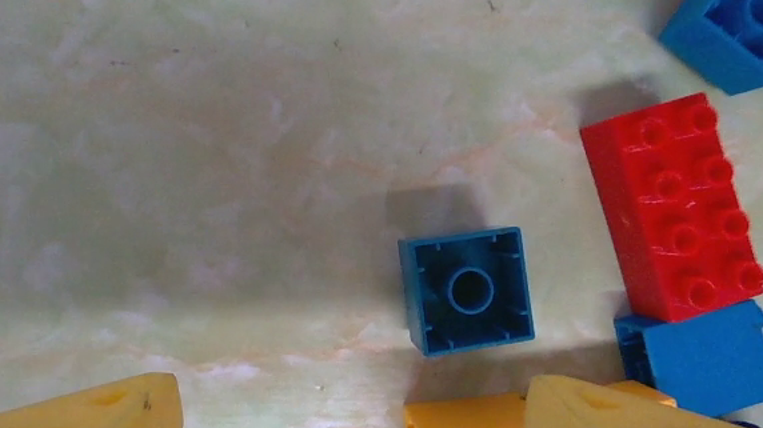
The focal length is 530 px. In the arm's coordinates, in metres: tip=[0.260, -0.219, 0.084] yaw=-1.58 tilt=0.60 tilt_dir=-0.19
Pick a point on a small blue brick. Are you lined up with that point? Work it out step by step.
Small blue brick: pixel (718, 31)
Going straight down, the gripper lands at: (326, 317)
Error right in the image ≈ 0.112 m
Error up in the image ≈ 0.086 m
Image right, in the arm's axes = (cos(yaw), sin(yaw)) = (cos(-1.58), sin(-1.58)) = (-0.009, -1.000)
Image up, in the arm's axes = (-sin(yaw), cos(yaw)) = (1.000, -0.009)
Move = error right × image right + error up × image up = 0.112 × (-0.009, -1.000) + 0.086 × (1.000, -0.009) = (0.085, -0.113) m
Target = tip + move = (0.260, -0.219) + (0.085, -0.113) = (0.345, -0.332) m
Length of the move = √(0.085² + (-0.113)²) = 0.141 m
Lined up (within 0.02 m)? 0.141 ≥ 0.02, so no
